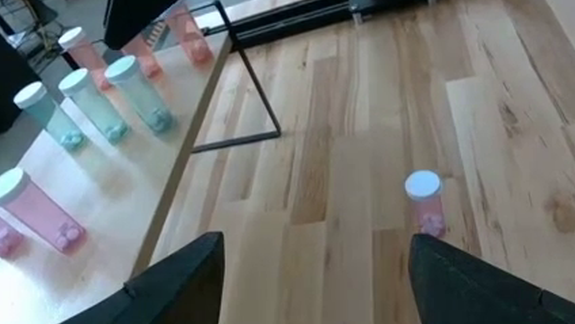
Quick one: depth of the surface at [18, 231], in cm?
34.0
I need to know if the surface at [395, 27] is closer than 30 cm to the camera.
no
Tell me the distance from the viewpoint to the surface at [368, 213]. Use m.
0.421
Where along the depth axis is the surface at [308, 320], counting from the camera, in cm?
36.7
